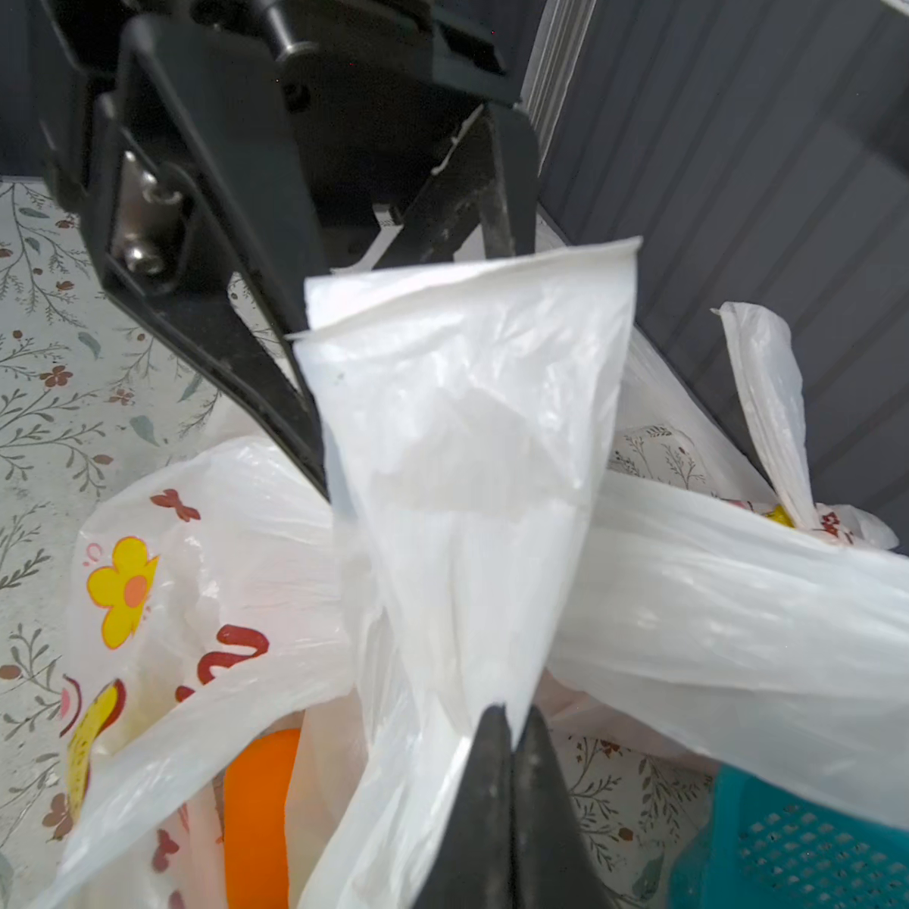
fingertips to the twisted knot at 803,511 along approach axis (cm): 19.8
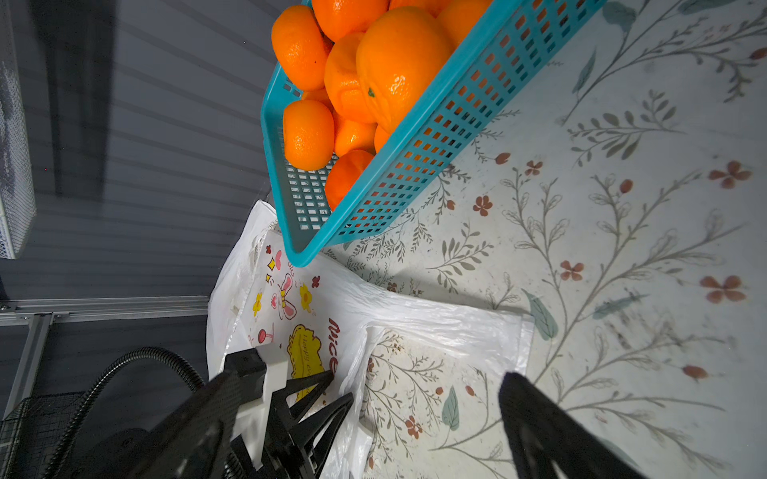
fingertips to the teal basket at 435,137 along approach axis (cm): 15.3
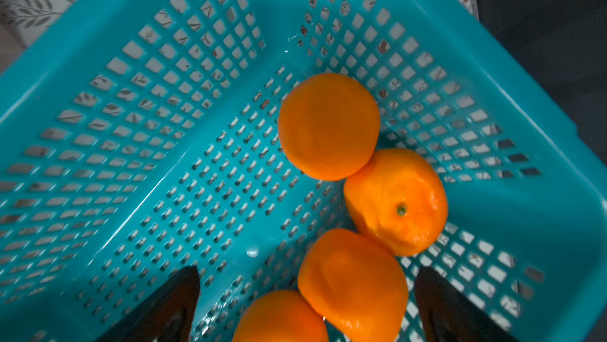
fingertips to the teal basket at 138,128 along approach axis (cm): 6.7
